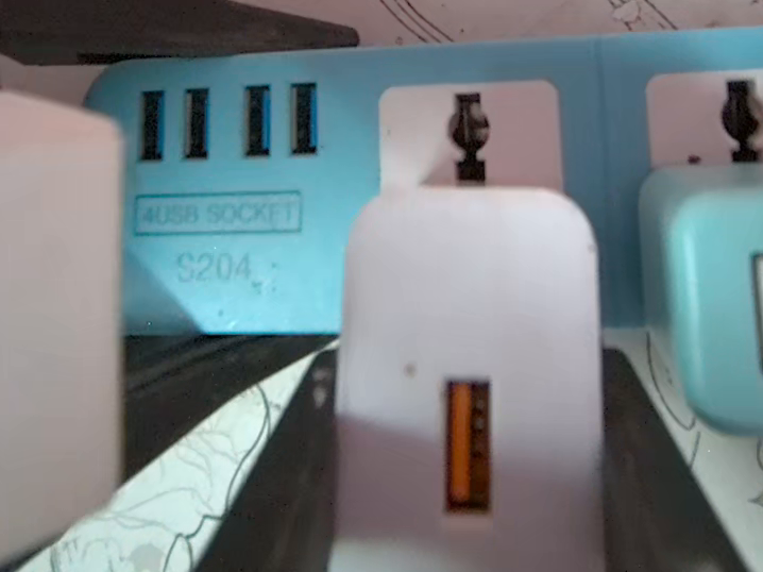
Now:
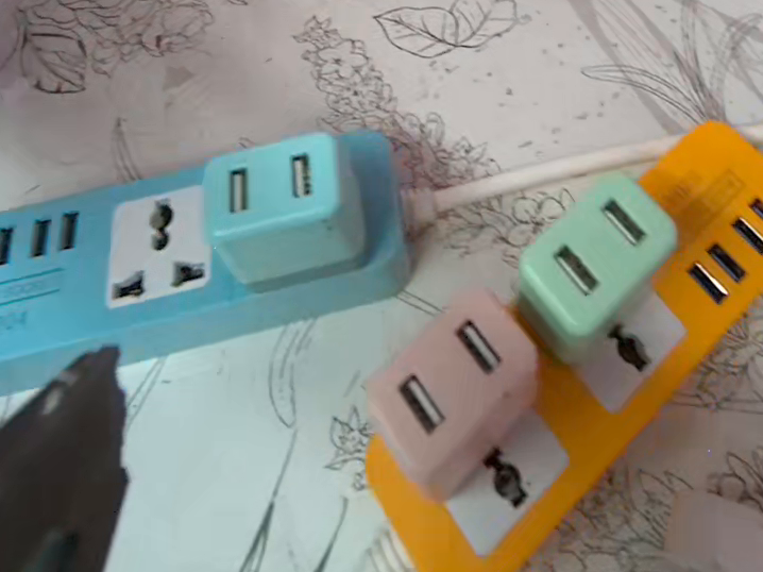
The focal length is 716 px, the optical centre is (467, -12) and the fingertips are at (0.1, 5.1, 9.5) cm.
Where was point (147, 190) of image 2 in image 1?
[434, 66]
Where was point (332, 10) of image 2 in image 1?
out of view
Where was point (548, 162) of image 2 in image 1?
out of view
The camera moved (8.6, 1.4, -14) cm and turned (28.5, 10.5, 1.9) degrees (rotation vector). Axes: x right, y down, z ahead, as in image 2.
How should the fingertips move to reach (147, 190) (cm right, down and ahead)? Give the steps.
In image 1: (434, 66)
Lens distortion: small
Without the rotation = (434, 66) rotated by (-28.5, -10.5, -1.9) degrees = (285, 498)
Parallax in y = 498 - 190 = 308 px
Pixels from centre = 498 - (-12) = 510 px
Depth = (focal length × move down - pixels from centre × move ahead) / parallax = (716 × 1.4 - 510 × (-14)) / 308 = (1002.4 - (-7140)) / 308 = 8142.4 / 308 = 26.4 cm
Right of the camera ≈ -11.8 cm
Down from the camera ≈ 7.0 cm
Offset = (right, down, depth) - fingertips = (-11.8, 7.0, 26.4) - (0.1, 5.1, 9.5) = (-11.9, 1.9, 16.9) cm
Between the fingers? no
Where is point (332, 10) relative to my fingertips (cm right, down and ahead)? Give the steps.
In image 1: out of view, so can't triangulate
Depth ≈ 33.5 cm
Right of the camera = (x - centre x) × depth / focal length = (332 - 467) × 33.5 / 716 = -6.3 cm
Down from the camera = (y - centre y) × depth / focal length = (10 - (-12)) × 33.5 / 716 = 1.0 cm
Offset = (right, down, depth) - fingertips = (-6.3, 1.0, 33.5) - (0.1, 5.1, 9.5) = (-6.4, -4.1, 24.0) cm
Between the fingers? no
